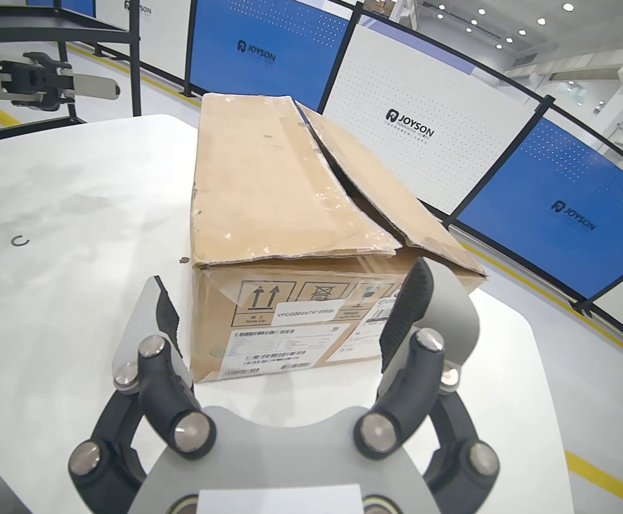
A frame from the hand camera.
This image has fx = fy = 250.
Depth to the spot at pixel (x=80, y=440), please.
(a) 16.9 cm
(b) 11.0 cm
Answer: a
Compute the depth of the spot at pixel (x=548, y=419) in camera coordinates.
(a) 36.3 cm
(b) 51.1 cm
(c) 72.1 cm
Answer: a
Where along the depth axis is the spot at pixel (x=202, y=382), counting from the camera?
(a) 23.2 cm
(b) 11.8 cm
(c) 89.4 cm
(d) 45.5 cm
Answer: a
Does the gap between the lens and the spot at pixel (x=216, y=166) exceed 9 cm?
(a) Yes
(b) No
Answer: a
